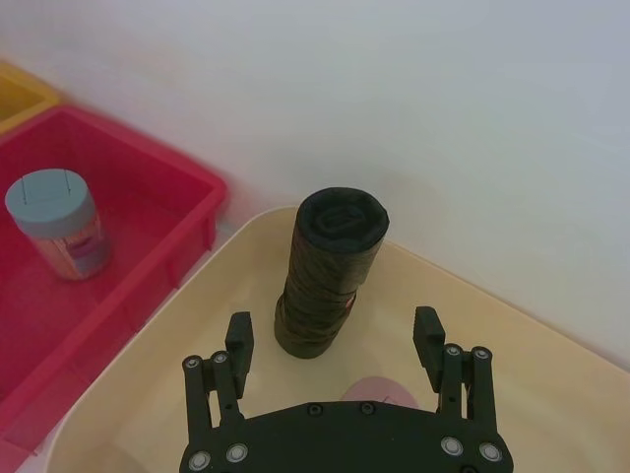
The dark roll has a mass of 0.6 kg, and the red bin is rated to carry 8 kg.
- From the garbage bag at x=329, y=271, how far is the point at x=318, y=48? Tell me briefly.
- approx 4.9 inches
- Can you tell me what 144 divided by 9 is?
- 144 divided by 9 is 16.
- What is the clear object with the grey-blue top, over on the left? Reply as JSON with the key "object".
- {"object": "jar"}
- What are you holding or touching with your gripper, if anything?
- Nothing
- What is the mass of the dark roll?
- 0.6 kg
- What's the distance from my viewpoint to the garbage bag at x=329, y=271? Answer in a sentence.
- It's roughly 8.1 inches from the lens.
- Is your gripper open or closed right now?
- Open
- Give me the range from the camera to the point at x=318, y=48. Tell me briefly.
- Looks like 8.6 inches.
